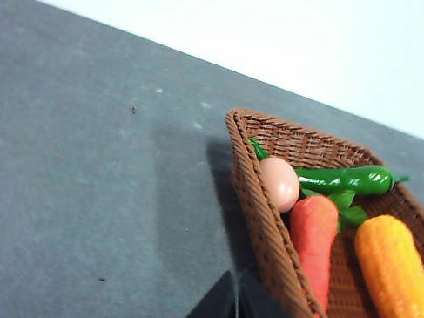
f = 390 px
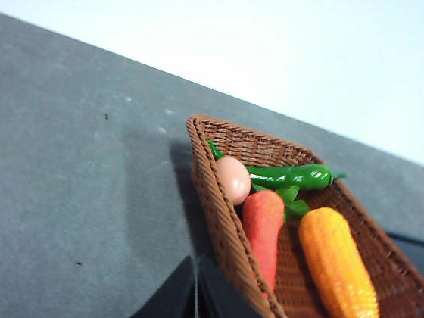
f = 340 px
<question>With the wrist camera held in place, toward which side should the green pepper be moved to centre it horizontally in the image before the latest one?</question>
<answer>Left</answer>
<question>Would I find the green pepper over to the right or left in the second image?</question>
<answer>Right</answer>
